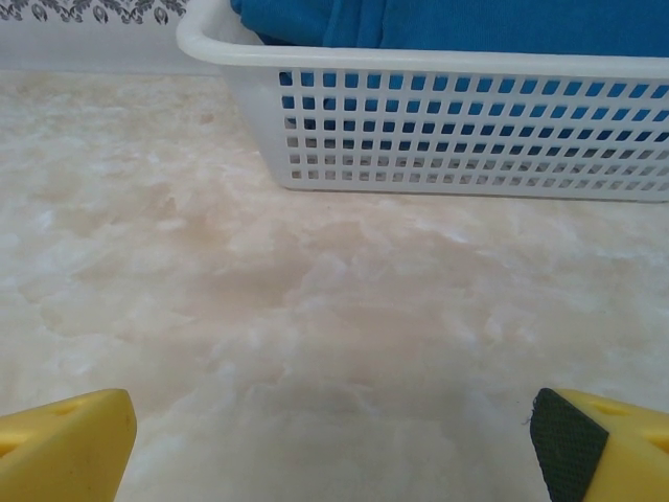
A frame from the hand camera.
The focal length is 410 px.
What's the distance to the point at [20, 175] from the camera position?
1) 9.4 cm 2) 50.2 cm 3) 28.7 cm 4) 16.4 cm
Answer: 3
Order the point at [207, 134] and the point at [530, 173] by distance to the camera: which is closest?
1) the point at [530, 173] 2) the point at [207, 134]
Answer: 1
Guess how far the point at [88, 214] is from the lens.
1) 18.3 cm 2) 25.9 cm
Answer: 2
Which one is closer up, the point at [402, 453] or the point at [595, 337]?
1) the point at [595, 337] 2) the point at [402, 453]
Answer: 2
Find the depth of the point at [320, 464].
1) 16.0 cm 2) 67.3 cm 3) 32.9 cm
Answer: 1
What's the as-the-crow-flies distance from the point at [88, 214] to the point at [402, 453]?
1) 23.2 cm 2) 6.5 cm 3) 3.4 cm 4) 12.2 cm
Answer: 1
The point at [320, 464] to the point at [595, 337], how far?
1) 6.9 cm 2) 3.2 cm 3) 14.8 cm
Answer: 3
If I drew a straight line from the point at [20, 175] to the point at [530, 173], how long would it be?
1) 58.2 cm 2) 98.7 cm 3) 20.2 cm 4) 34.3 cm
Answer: 4
